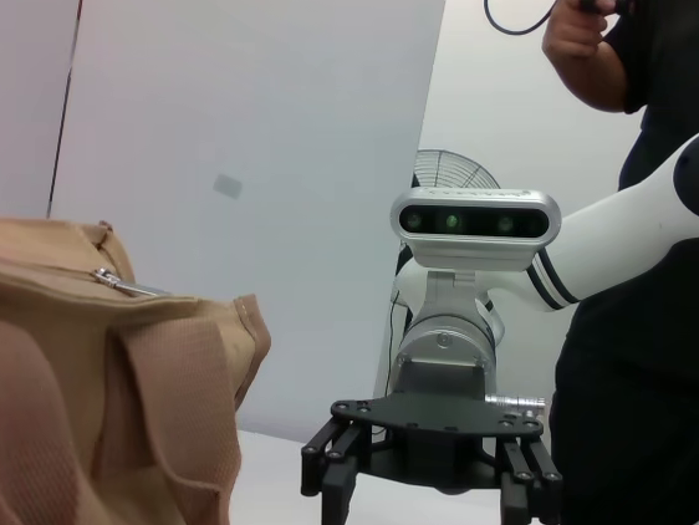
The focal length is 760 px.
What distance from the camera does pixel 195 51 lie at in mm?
849

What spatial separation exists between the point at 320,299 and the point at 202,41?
31.8 centimetres

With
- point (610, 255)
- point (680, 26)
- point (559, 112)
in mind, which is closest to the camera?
point (610, 255)

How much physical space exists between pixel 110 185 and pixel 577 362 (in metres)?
0.593

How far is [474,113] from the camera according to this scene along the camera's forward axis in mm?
2428

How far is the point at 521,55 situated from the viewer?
2407 mm

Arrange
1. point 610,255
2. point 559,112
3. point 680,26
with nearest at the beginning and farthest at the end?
1. point 610,255
2. point 680,26
3. point 559,112

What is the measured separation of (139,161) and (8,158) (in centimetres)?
13.9

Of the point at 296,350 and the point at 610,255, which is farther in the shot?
the point at 296,350

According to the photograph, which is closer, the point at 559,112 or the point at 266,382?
the point at 266,382

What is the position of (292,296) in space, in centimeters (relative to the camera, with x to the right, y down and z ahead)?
(-6.5, 3.9, 86.5)

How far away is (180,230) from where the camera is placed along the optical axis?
2.849ft

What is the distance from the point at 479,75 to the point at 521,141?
0.812ft

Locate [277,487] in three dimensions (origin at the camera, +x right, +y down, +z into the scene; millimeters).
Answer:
(-69, 215, 726)

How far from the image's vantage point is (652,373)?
849 millimetres

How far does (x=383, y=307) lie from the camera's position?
858 millimetres

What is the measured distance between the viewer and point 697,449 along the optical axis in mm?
832

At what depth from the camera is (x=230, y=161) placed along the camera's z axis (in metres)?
0.858

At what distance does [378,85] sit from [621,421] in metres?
0.468

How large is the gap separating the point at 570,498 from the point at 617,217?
462 millimetres

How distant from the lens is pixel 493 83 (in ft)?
7.929

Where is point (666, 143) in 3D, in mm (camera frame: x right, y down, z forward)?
(345, -130, 846)
